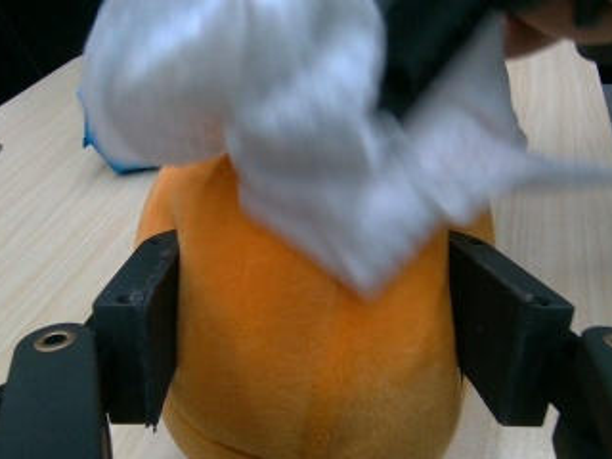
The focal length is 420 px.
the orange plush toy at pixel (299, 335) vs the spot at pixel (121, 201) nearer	orange plush toy at pixel (299, 335)
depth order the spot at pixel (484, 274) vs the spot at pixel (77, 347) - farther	spot at pixel (484, 274)
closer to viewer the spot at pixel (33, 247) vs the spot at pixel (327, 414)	spot at pixel (327, 414)
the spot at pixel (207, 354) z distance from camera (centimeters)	8
